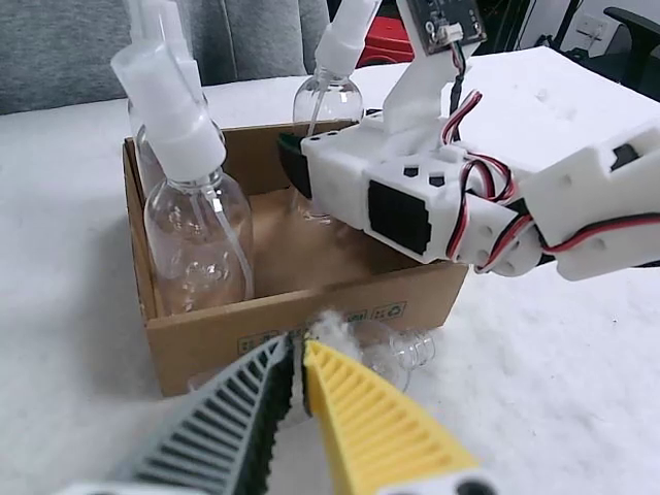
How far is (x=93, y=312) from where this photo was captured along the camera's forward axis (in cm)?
24.9

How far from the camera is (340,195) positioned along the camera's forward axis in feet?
0.675

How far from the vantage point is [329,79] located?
0.262 m

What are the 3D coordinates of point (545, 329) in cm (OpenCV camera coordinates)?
(12.1, 4.7, 26.5)

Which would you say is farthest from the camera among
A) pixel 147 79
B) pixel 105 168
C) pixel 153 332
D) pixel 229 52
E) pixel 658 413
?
pixel 229 52

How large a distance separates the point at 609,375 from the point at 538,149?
0.229 meters

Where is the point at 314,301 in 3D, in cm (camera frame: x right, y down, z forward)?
(-0.8, 2.3, 20.1)

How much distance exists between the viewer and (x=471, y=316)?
268mm

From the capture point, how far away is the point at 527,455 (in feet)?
0.688

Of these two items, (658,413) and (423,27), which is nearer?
(423,27)

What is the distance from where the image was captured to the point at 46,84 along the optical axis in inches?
16.05

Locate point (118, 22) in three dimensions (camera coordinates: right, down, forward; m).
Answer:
(-0.182, -0.192, 0.397)

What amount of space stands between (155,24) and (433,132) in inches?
4.80

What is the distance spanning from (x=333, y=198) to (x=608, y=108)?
1.333 feet

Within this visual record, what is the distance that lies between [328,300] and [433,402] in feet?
0.249

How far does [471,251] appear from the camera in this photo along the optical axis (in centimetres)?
17.2

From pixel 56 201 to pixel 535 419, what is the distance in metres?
0.319

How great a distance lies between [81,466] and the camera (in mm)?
192

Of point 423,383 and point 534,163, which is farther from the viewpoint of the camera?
point 534,163

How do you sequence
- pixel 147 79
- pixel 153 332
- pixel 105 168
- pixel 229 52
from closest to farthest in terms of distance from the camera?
pixel 147 79 → pixel 153 332 → pixel 105 168 → pixel 229 52

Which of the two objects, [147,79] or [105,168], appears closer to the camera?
[147,79]

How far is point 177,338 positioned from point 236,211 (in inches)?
2.18

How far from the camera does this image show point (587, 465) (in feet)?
0.684
